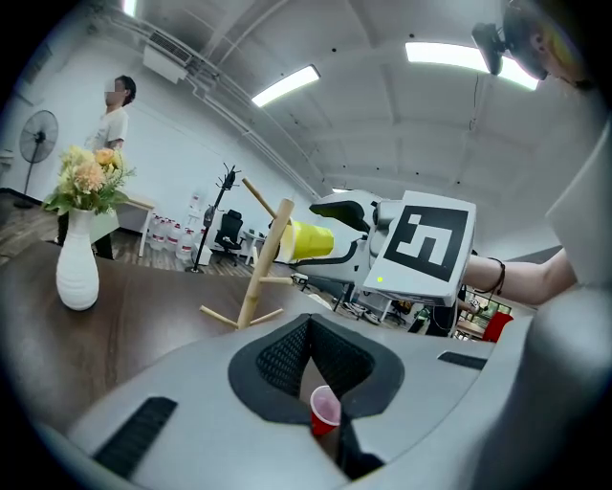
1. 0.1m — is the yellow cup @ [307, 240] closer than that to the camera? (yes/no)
no
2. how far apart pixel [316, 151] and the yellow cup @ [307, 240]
Close to 4.53m.
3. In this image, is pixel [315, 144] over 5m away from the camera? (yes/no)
no
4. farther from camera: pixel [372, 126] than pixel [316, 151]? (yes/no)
no
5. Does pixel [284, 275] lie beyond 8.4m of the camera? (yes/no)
no
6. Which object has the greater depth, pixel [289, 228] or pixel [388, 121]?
My answer is pixel [388, 121].
